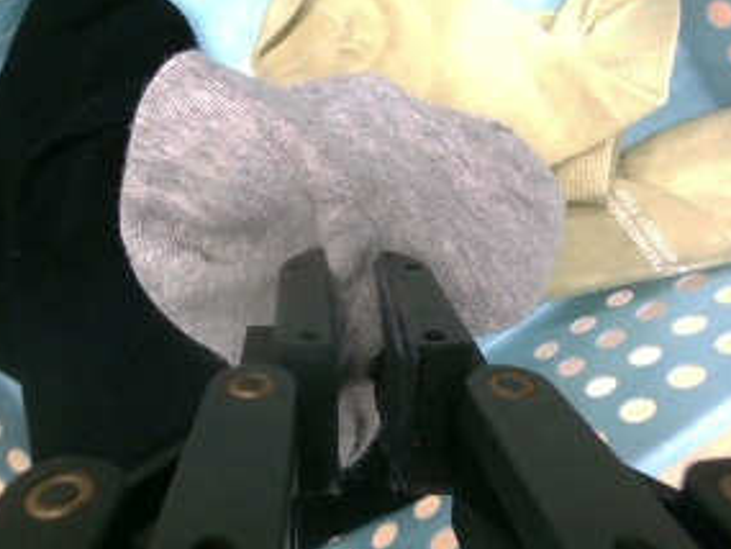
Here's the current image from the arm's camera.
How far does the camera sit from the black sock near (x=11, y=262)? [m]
Maybe 0.164 metres.
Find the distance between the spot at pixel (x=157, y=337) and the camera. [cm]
Looks like 18.6 centimetres.
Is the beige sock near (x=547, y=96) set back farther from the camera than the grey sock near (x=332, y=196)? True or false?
true
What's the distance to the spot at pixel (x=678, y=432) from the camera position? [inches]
Somewhere near 5.5 inches.
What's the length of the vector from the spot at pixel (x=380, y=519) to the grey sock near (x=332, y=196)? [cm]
About 11.1 centimetres.
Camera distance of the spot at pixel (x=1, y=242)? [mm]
163 millimetres, roughly.
